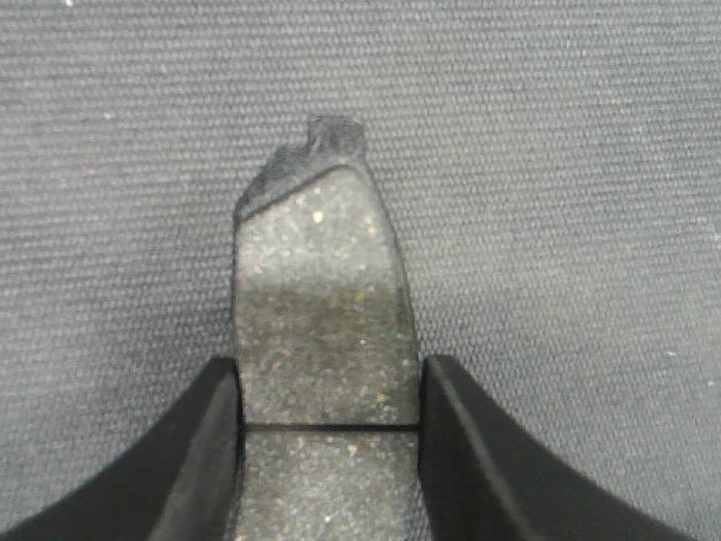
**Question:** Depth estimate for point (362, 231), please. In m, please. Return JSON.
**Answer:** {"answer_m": 0.110}

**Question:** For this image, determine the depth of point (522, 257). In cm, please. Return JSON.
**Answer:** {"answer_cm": 15.8}

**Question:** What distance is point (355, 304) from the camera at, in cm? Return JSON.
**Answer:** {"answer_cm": 11.1}

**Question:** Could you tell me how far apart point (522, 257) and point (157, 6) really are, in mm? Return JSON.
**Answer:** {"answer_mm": 107}

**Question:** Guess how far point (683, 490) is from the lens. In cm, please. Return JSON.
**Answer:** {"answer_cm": 17.7}

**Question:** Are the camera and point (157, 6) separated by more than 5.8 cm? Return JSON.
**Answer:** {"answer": true}

